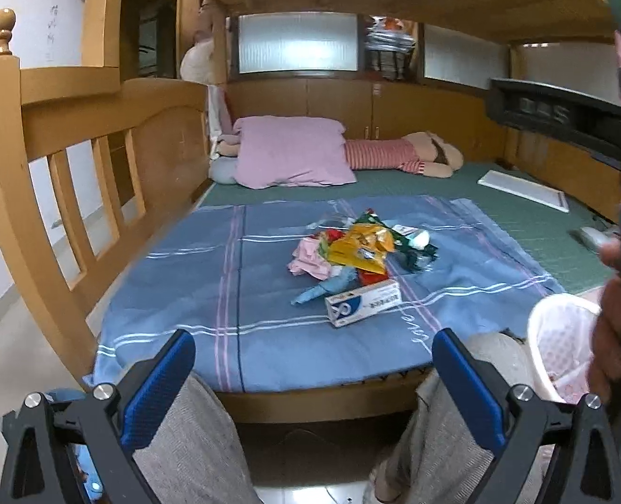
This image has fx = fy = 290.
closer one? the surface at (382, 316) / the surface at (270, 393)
The surface at (270, 393) is in front.
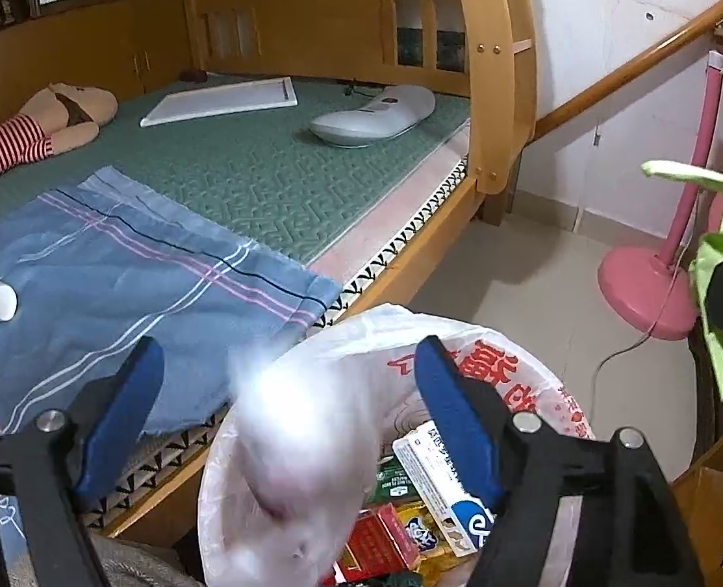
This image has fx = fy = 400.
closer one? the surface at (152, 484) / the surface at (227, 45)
The surface at (152, 484) is in front.
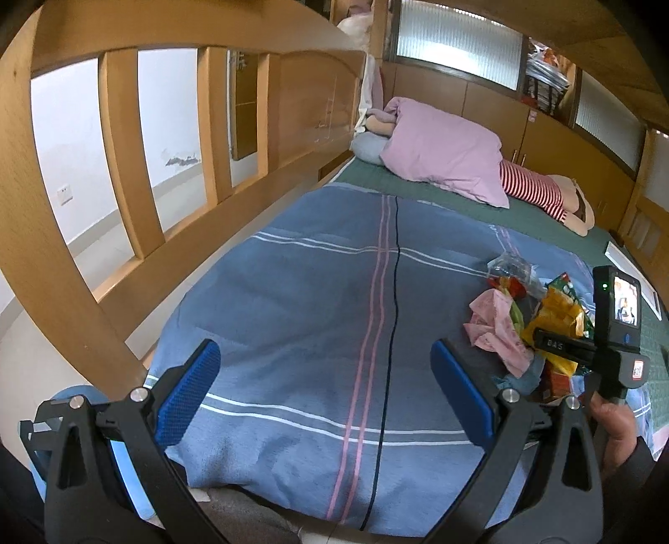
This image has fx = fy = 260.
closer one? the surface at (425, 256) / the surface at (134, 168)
The surface at (134, 168) is in front.
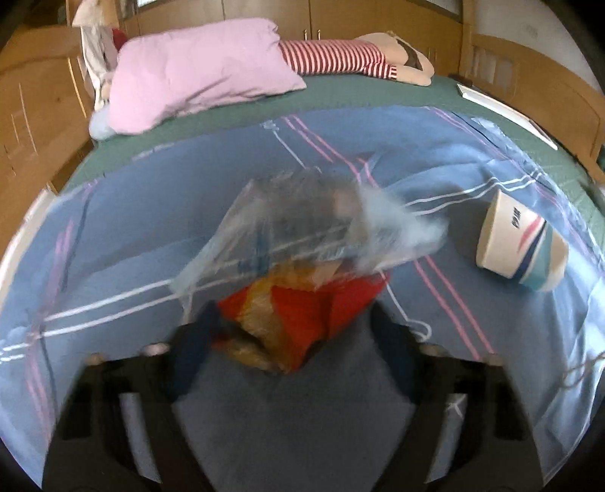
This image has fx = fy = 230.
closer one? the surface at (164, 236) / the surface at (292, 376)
The surface at (292, 376) is in front.
